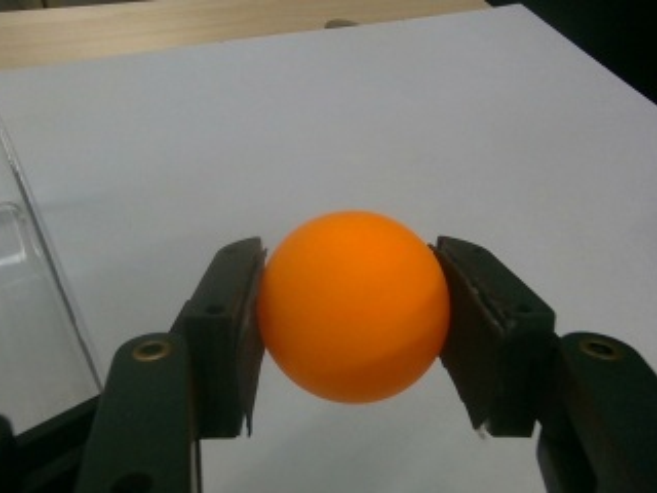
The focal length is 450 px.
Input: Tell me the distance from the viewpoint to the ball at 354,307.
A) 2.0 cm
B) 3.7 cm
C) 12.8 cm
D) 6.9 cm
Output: D) 6.9 cm
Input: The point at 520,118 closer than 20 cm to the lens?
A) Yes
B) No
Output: B) No
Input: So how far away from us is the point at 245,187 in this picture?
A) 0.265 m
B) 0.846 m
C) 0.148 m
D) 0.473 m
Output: A) 0.265 m
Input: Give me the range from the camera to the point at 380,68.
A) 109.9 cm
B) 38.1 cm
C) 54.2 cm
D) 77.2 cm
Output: B) 38.1 cm
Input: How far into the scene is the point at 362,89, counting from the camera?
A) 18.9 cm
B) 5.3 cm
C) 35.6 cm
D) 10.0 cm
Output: C) 35.6 cm
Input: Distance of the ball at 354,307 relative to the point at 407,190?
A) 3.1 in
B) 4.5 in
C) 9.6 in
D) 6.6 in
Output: C) 9.6 in
